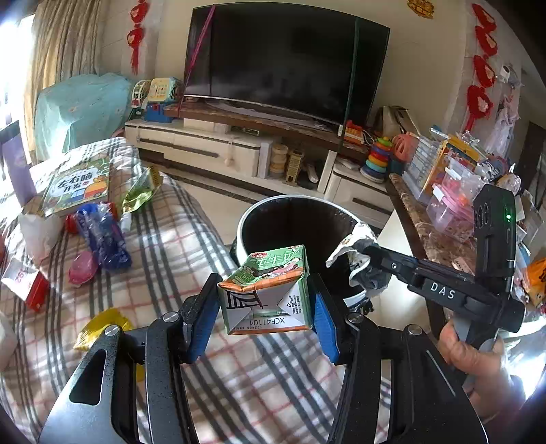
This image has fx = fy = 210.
Query: How far into the scene is the blue crushed bottle seen at 102,236, counting from the camera, in centimetres?
Result: Depth: 18.5cm.
Query: How far into the scene is the point at 217,356, counting from the camera, in centimetres?
Result: Depth: 16.4cm.
Query: How far into the scene is the low white cabinet seen at 205,147, counting from the camera, in centimetres?
Result: Depth: 116.9cm.
Query: How far into the scene is the point at 243,119, counting from the camera, in centimetres?
Result: Depth: 103.2cm.
